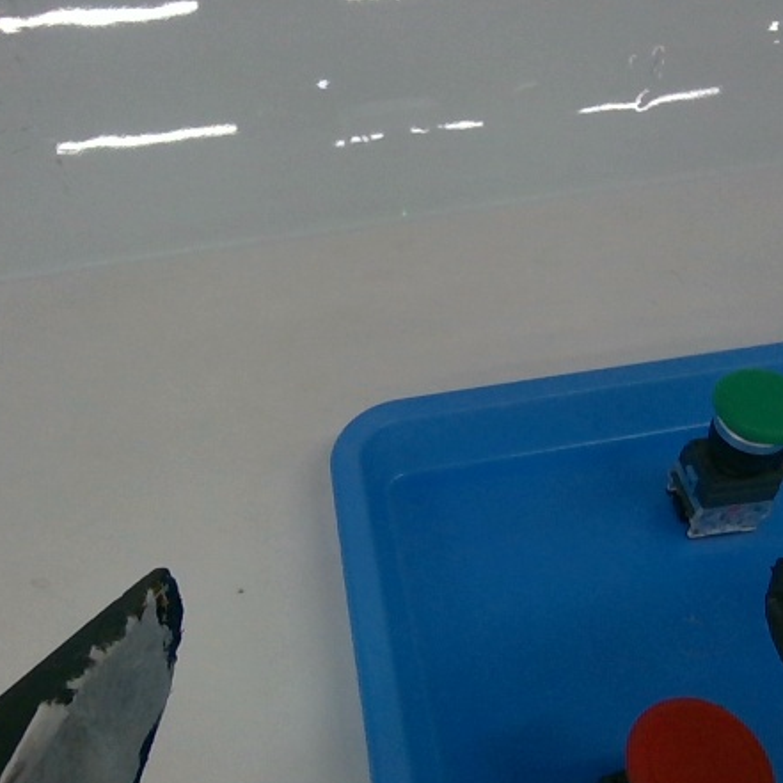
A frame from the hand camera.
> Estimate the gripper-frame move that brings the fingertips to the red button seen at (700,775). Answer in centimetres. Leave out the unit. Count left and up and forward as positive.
[-6.6, -10.3, 4.0]
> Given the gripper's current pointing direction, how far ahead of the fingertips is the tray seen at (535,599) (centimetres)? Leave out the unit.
15.1
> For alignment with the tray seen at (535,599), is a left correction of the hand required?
no
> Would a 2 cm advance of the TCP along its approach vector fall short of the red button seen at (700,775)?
yes
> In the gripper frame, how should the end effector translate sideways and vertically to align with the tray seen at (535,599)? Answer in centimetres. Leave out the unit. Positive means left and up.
[-4.3, -14.7]
